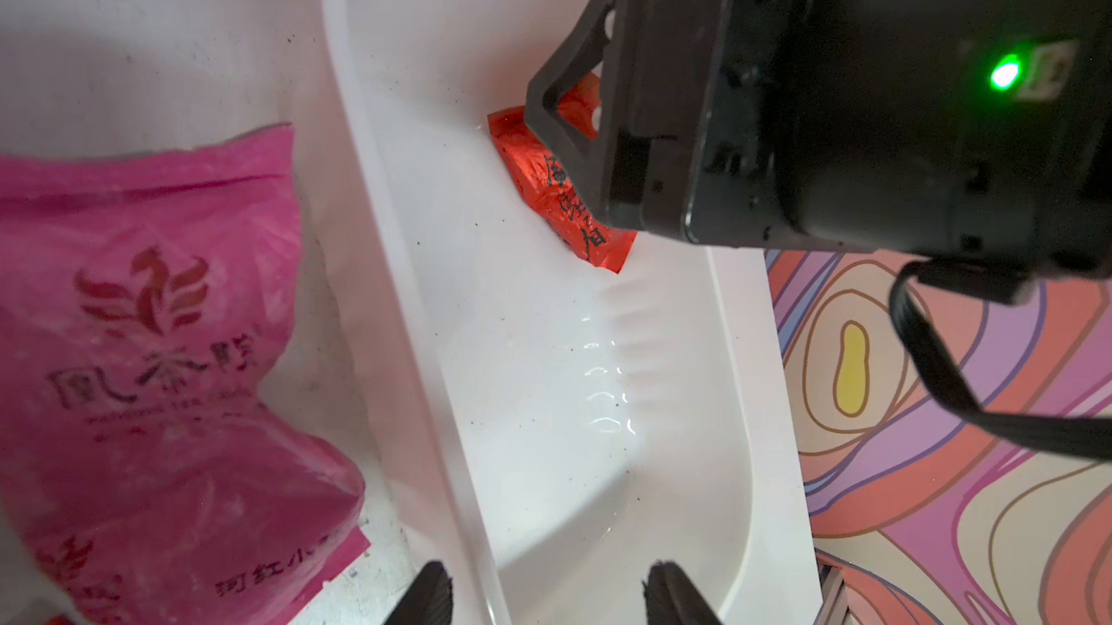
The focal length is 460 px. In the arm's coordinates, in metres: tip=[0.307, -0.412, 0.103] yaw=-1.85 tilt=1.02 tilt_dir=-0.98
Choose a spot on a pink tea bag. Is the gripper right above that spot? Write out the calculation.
Pink tea bag: pixel (90, 288)
Where the gripper would land: (470, 567)
Gap right in the picture ≈ -0.075 m
Gap up in the picture ≈ 0.059 m
Picture right, in the arm's axes = (cos(yaw), sin(yaw)) = (cos(-1.85), sin(-1.85)) = (-0.276, -0.961)
Picture up, in the arm's axes = (-sin(yaw), cos(yaw)) = (0.961, -0.276)
Move = gap right * picture right + gap up * picture up = -0.075 * (-0.276, -0.961) + 0.059 * (0.961, -0.276) = (0.077, 0.056) m
New position = tip + move = (0.307, -0.412) + (0.077, 0.056) = (0.384, -0.356) m
Length of the move = sqrt(0.077^2 + 0.056^2) = 0.095 m
Lined up (within 0.02 m)? 0.095 >= 0.02, so no
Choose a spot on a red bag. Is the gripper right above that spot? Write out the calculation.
Red bag: pixel (602, 244)
Where the gripper would land: (470, 567)
Gap right in the picture ≈ 0.104 m
Gap up in the picture ≈ 0.121 m
Picture right, in the arm's axes = (cos(yaw), sin(yaw)) = (cos(-1.85), sin(-1.85)) = (-0.276, -0.961)
Picture up, in the arm's axes = (-sin(yaw), cos(yaw)) = (0.961, -0.276)
Move = gap right * picture right + gap up * picture up = 0.104 * (-0.276, -0.961) + 0.121 * (0.961, -0.276) = (0.088, -0.133) m
New position = tip + move = (0.307, -0.412) + (0.088, -0.133) = (0.395, -0.545) m
Length of the move = sqrt(0.088^2 + (-0.133)^2) = 0.159 m
Lined up (within 0.02 m)? 0.159 >= 0.02, so no
